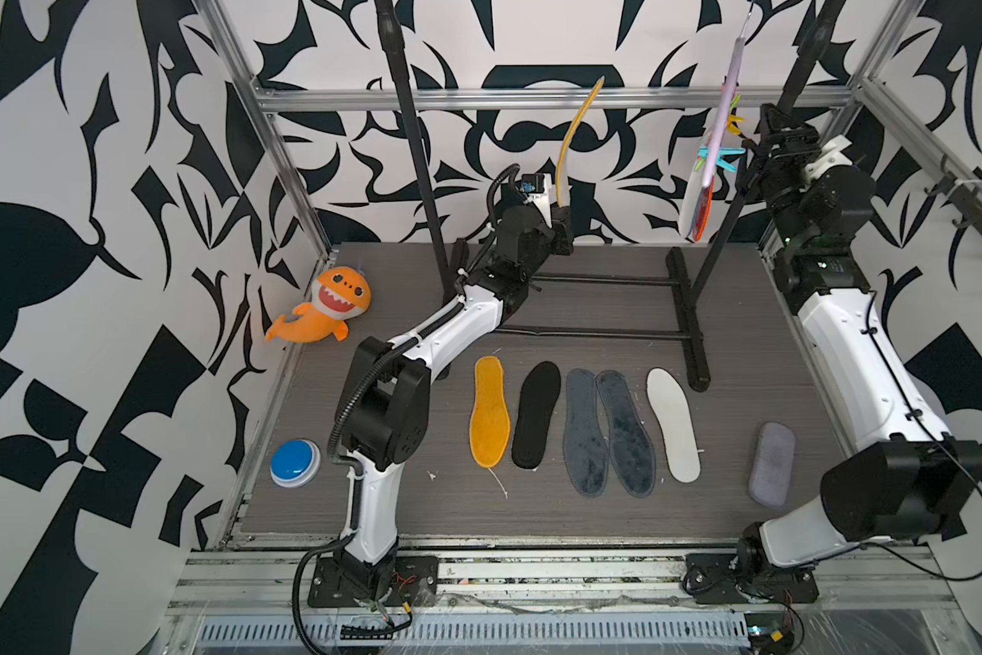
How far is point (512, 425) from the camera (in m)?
0.91
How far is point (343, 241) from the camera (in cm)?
124.7
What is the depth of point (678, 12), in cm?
84.1
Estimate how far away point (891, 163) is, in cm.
87.2
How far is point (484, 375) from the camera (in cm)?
98.6
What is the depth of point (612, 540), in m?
0.81
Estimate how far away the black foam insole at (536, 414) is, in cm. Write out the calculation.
Actual size ≈ 23.5 cm
Edges: (526, 469), (545, 358)
Apparent size = √((545 − 526)² + (469 − 358)²) = 113 px
Focal length ≈ 470 px
Depth = focal length × actual size ÷ apparent size = 470 × 23.5 ÷ 113 = 97.7 cm
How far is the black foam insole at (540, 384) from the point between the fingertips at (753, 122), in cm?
60.6
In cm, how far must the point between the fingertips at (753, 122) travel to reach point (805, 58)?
9.7
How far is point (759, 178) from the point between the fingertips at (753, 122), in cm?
10.4
